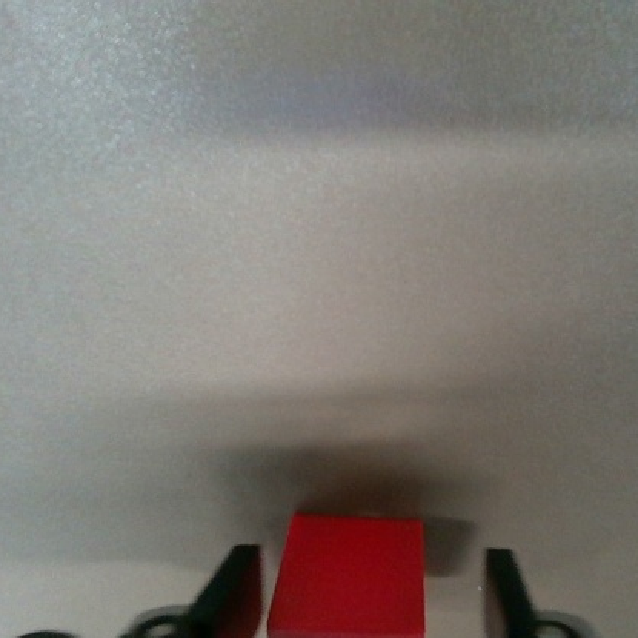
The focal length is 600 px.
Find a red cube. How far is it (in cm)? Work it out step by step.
Pixel: (349, 635)
Edge pixels: (270, 613), (425, 619)
Span in pixels = sqrt((425 - 270)^2 + (619 - 613)^2) = 155 px
Physical span: about 3.4 cm
Distance from the camera = focal length * physical span / span in pixels = 600 * 3.4 / 155 = 13.2 cm
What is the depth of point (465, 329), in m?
0.128
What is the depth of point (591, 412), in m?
0.138
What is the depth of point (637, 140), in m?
0.109
